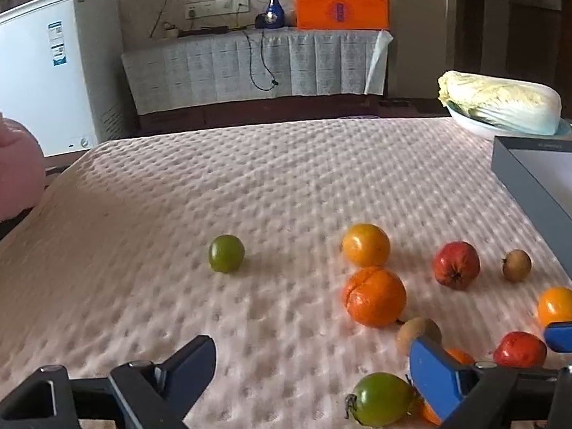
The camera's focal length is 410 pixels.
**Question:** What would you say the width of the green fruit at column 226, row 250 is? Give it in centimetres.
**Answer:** 2.7

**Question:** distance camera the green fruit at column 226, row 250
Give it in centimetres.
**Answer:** 29.8

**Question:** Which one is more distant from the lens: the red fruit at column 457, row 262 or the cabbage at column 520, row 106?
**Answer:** cabbage

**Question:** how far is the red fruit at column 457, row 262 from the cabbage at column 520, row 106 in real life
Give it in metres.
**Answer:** 0.380

